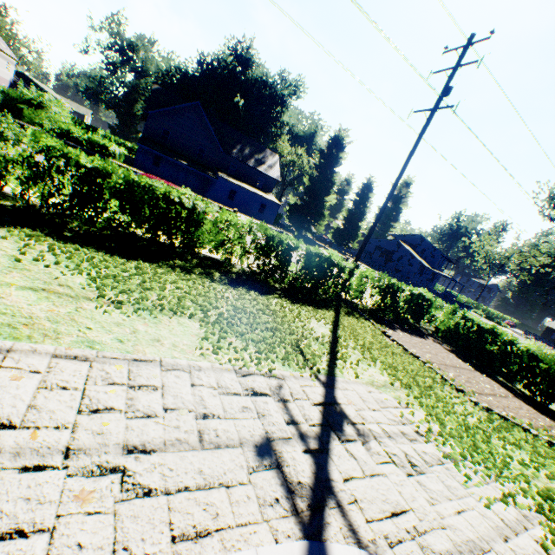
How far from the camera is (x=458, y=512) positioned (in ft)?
11.6

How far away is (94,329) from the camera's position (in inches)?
150

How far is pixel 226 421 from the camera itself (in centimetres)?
329

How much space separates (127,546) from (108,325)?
2.79 metres

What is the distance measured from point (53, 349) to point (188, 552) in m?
2.56

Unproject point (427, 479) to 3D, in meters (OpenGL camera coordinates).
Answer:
(2.09, -2.81, -3.85)

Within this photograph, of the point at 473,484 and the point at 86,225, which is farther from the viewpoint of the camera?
the point at 86,225

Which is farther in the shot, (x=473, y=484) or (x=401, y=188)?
(x=401, y=188)

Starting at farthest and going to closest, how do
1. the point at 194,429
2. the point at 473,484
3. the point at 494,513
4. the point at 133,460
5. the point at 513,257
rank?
the point at 513,257
the point at 473,484
the point at 494,513
the point at 194,429
the point at 133,460

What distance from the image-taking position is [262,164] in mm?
45375

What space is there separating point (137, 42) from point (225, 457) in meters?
87.5

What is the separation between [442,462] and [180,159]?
39.3m

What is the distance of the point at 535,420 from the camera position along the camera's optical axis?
8461 millimetres

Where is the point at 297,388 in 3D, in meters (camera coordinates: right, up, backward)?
(0.34, -1.84, -4.57)

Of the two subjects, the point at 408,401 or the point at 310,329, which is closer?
the point at 408,401

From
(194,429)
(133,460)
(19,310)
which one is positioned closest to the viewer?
(133,460)

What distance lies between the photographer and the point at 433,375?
810 centimetres

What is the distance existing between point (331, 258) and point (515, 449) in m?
7.19

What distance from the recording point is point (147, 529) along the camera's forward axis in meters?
2.04

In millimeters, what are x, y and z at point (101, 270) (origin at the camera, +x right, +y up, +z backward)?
(-3476, 129, -5492)

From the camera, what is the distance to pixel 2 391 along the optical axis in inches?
99.0

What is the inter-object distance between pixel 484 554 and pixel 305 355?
3506 millimetres

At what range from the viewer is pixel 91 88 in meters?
70.2
